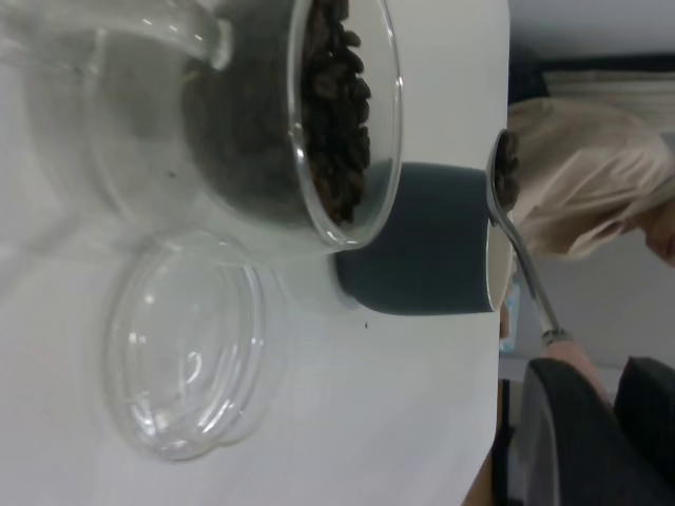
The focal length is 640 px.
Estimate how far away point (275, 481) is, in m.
0.33
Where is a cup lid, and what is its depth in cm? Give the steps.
Pixel: (185, 353)
Edges: (195, 230), (195, 458)
Apparent size = 458 - 230 = 228 px
True size ~ 9.4 cm
Distance = focal length * true size / apparent size = 640 * 9.4 / 228 = 26.4 cm
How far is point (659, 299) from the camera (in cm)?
158.0
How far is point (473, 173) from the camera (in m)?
0.36
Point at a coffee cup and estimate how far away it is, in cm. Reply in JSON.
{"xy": [427, 242], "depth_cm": 34.0}
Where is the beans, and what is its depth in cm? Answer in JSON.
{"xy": [332, 104], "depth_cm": 20.4}
